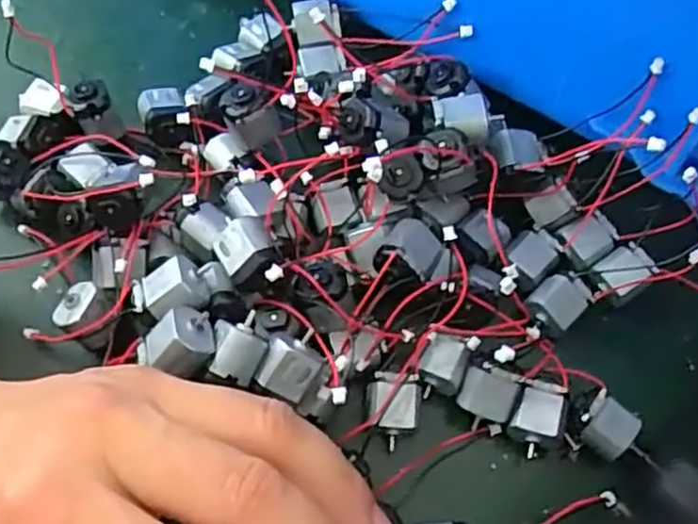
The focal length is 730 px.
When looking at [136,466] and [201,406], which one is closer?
[136,466]

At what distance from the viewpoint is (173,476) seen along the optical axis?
15.3 centimetres

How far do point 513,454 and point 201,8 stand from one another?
24.3 centimetres

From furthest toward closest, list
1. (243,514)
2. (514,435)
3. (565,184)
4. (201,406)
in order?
(565,184) → (514,435) → (201,406) → (243,514)

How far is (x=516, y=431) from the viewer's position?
0.26 meters

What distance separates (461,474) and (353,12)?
0.620 ft

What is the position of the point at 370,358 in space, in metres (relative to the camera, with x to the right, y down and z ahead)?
(0.008, 0.034, 0.259)

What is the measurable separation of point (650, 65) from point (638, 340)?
0.350 ft

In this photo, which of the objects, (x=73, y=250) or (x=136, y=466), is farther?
(x=73, y=250)

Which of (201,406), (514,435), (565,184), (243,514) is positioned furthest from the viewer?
(565,184)

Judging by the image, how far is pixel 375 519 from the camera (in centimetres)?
17.9

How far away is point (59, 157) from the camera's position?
11.20 inches

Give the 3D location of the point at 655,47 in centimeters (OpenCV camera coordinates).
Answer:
(10.5, -7.4, 25.2)

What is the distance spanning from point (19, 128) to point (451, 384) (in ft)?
0.65

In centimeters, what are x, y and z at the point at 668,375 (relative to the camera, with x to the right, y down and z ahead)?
(12.5, 4.4, 28.7)

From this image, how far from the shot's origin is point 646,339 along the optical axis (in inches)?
11.49

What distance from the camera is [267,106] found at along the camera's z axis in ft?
0.89

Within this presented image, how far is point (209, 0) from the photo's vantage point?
1.128ft

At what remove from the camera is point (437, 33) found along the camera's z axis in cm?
29.3

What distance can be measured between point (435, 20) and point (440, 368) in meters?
0.14

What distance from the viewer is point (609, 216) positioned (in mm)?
287

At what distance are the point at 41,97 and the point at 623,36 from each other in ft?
0.75

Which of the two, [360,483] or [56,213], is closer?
[360,483]
